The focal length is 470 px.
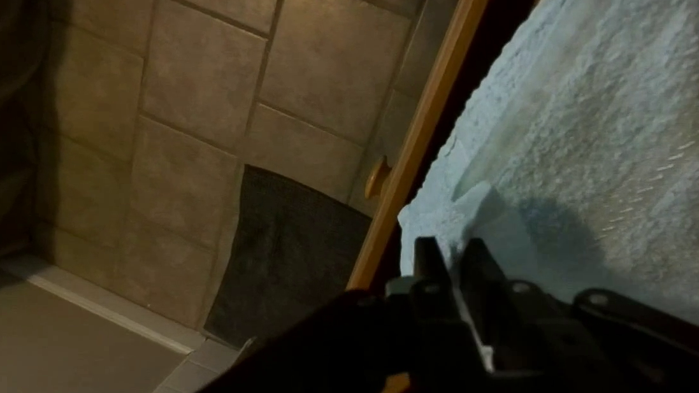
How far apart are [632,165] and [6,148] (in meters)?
1.71

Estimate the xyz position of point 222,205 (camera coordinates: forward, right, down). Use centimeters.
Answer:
(136.7, -36.6, 2.7)

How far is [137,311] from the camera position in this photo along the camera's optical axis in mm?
1548

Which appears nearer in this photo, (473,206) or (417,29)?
(473,206)

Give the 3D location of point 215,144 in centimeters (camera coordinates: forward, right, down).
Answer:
(131.0, -36.8, -14.4)

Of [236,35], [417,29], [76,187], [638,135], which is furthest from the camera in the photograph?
[76,187]

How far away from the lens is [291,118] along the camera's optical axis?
1.22 metres

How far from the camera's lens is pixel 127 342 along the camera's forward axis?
1430 millimetres

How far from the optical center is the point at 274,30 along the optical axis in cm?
116.0

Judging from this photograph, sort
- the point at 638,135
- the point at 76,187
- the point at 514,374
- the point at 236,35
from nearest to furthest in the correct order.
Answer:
the point at 514,374 < the point at 638,135 < the point at 236,35 < the point at 76,187

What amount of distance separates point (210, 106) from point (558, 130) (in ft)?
3.90

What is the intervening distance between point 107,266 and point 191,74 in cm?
74.2

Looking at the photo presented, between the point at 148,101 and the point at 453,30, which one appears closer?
the point at 453,30

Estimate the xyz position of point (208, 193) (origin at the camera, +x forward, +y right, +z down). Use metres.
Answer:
(1.370, -0.406, -0.007)

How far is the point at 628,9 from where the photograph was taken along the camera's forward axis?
0.19 metres

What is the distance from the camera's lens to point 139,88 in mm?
1320

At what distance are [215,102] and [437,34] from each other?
60.4 cm

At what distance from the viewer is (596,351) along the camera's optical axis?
0.09 m

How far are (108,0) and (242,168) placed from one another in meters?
0.55

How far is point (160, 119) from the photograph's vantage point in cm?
133.4

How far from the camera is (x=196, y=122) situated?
1.30 m

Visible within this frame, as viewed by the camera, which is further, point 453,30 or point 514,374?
point 453,30

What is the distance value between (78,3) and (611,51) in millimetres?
1444
